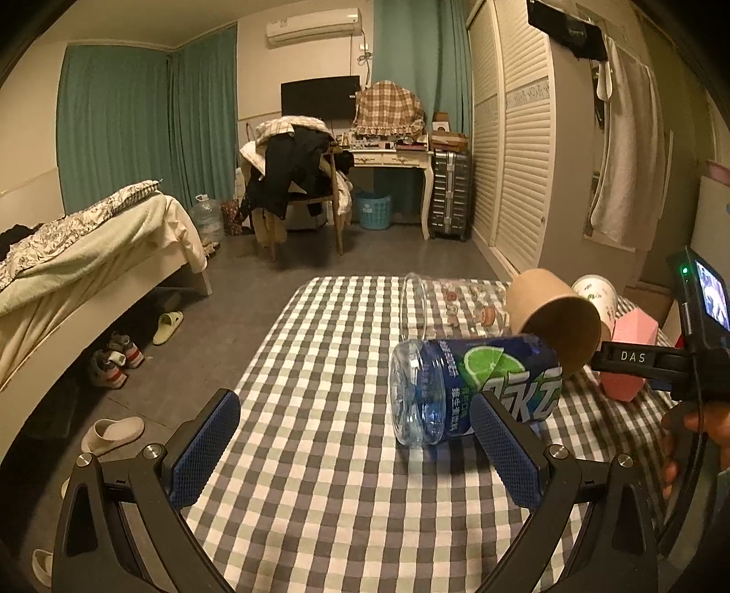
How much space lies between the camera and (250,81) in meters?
1.982

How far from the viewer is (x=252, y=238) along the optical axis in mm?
2338

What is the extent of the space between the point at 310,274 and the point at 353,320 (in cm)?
137.1

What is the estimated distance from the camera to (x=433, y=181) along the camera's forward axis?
6.270ft

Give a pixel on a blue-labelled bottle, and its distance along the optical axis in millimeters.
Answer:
(470, 388), 142 millimeters

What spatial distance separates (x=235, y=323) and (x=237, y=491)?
1184mm

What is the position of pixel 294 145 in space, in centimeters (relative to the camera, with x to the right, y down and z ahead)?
(-30.4, -84.8, 122.4)

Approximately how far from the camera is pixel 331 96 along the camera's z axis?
194.8 cm

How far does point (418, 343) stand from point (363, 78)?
8.805 ft

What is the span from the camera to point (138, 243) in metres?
0.871

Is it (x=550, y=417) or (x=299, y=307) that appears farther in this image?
(x=299, y=307)

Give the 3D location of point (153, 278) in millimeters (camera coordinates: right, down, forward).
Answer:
(-899, -154, 1018)

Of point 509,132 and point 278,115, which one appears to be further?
point 278,115

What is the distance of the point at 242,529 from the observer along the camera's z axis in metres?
0.121

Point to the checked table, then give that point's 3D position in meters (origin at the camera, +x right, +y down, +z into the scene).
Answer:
[329, 479], at (-0.016, 0.106, 0.155)

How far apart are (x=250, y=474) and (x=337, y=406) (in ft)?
0.279

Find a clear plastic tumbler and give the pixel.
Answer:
[452,304]

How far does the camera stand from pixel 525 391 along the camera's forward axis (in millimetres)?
144

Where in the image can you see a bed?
[87, 260]

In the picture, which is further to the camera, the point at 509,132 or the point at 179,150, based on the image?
the point at 179,150

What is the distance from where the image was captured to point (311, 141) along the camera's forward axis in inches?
48.85
